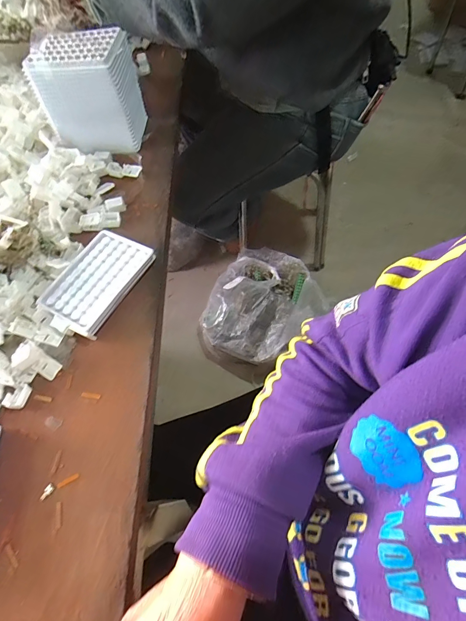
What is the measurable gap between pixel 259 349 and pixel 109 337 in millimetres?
610

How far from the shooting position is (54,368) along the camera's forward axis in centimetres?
38.4

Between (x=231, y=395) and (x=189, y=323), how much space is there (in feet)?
1.072

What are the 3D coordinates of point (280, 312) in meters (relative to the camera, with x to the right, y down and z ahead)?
(0.137, 0.005, 0.954)

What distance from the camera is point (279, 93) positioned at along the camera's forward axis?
704 millimetres

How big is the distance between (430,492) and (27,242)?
0.506 metres

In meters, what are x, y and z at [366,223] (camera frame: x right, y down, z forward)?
(0.520, -0.338, 1.290)

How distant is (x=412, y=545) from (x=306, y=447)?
81 mm

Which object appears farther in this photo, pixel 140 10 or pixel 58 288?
pixel 140 10

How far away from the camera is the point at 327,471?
0.788ft

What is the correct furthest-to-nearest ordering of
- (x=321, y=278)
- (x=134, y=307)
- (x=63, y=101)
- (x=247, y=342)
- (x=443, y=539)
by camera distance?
(x=321, y=278) → (x=247, y=342) → (x=63, y=101) → (x=134, y=307) → (x=443, y=539)

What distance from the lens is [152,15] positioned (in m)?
0.512

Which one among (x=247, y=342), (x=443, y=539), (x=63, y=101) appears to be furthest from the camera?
(x=247, y=342)

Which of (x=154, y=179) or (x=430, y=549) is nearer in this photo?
(x=430, y=549)

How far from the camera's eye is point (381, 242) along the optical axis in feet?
3.989

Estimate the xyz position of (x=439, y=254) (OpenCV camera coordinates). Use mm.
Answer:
(154, -42, 246)

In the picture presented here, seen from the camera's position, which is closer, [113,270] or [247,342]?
[113,270]

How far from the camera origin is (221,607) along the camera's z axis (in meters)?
0.196

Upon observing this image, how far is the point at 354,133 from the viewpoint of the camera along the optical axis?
740mm

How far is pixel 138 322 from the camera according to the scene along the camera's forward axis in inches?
15.71

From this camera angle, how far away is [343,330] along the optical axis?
273 millimetres

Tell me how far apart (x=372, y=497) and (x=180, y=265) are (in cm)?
113.2

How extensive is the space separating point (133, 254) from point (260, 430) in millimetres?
284
